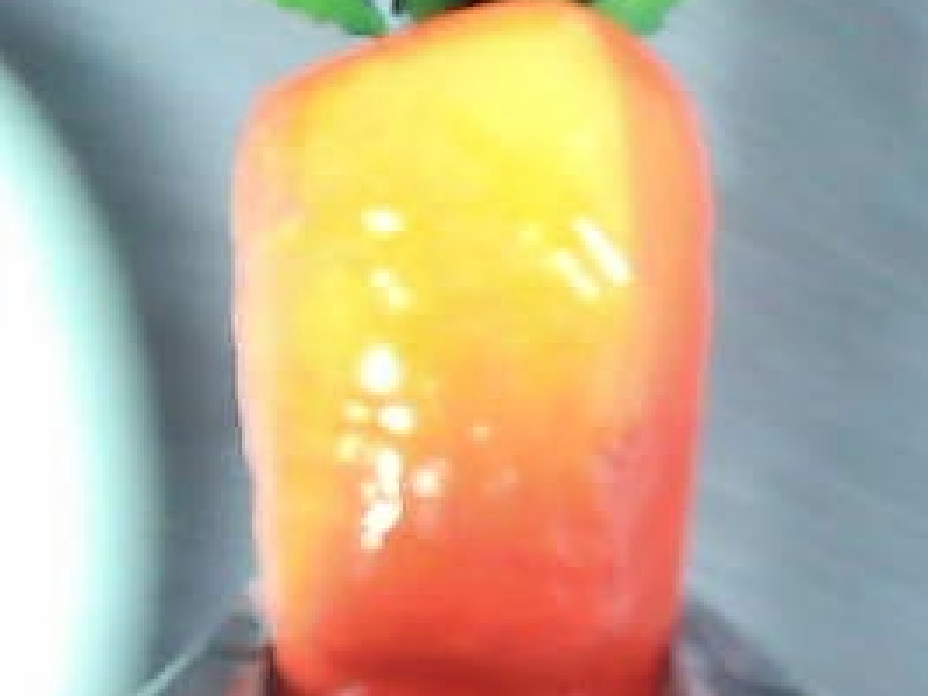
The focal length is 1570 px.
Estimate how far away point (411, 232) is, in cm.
10.5
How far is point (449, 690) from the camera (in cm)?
10.8
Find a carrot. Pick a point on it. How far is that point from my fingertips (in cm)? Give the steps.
Where the fingertips would meet: pixel (471, 642), depth ≈ 13.4 cm
Carrot: pixel (471, 201), depth ≈ 10.5 cm
Forward = object depth - fingertip depth = 10.5 - 13.4 = -2.9 cm
Right of the fingertips ≈ 0.0 cm
Down from the fingertips ≈ -3.5 cm
Distance = sqrt(forward^2 + right^2 + down^2) = sqrt((-2.9)^2 + 0.0^2 + (-3.5)^2) = 4.5 cm
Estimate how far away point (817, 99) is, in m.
0.21
